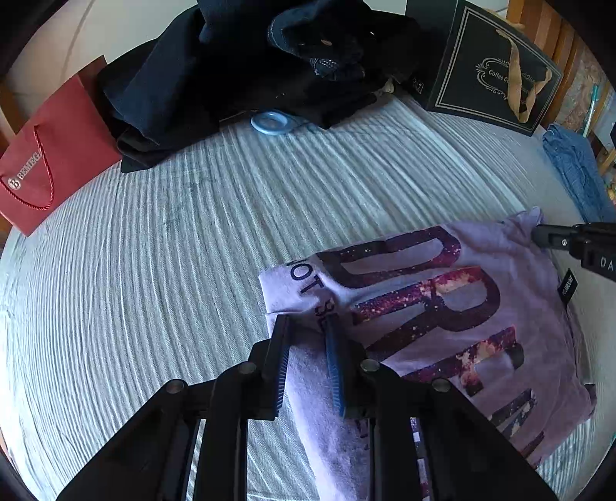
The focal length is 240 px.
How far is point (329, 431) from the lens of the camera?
0.289ft

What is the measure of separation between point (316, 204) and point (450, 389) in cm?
14.0

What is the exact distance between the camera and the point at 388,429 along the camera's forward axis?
4.9cm

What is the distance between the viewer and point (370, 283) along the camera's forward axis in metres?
0.118

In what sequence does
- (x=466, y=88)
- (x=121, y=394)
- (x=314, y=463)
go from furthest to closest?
1. (x=466, y=88)
2. (x=121, y=394)
3. (x=314, y=463)

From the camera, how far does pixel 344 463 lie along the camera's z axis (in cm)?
7.8

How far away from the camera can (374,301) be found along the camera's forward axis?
11.3 cm

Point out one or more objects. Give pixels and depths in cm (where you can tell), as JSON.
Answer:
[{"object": "lilac T-shirt", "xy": [443, 308], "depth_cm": 10.7}, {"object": "black gift bag", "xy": [497, 73]}, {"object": "red paper bag", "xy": [58, 154]}, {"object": "ribbed white bedspread", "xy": [154, 251], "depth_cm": 15.6}, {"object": "blue ring", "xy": [272, 122]}]

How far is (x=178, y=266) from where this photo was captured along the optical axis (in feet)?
0.490

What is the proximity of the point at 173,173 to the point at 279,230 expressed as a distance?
132 millimetres

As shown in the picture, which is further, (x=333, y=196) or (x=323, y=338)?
(x=333, y=196)

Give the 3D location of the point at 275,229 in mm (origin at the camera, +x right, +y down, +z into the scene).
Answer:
(-20, -21, 157)

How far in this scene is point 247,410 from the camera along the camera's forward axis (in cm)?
6.3

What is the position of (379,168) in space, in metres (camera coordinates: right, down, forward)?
(0.062, -0.078, 0.180)

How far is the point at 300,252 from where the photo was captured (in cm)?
15.0

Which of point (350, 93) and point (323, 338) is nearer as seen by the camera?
point (323, 338)

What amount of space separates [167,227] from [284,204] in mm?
95

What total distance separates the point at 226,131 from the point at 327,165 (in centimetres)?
12.0
